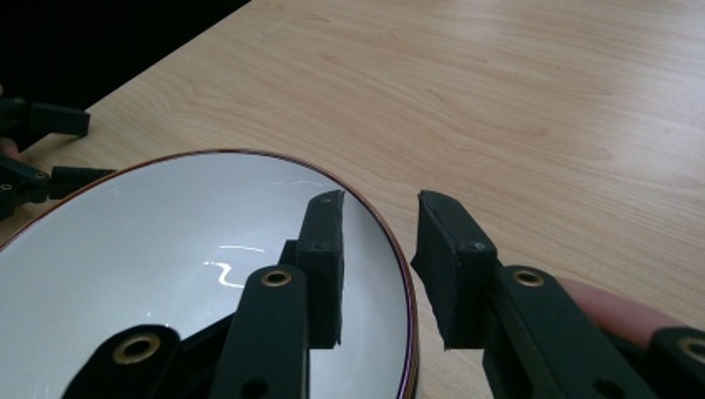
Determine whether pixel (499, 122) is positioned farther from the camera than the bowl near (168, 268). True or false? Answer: true
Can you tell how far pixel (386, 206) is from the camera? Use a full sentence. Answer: From where the picture was taken, pixel (386, 206) is about 24.1 cm away.
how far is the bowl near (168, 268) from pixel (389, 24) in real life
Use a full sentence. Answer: distance from pixel (389, 24) to the bowl near (168, 268) is roughly 31.3 cm
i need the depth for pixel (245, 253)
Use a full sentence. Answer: Seen from the camera, pixel (245, 253) lies at a depth of 19.0 cm.
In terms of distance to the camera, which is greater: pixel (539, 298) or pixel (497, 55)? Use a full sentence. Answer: Of pixel (539, 298) and pixel (497, 55), the camera is farther from pixel (497, 55).
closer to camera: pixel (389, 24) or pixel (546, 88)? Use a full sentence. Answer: Of pixel (389, 24) and pixel (546, 88), the one in front from the camera's view is pixel (546, 88).
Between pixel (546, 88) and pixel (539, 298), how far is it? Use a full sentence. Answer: The distance of pixel (539, 298) from pixel (546, 88) is about 27.1 cm.
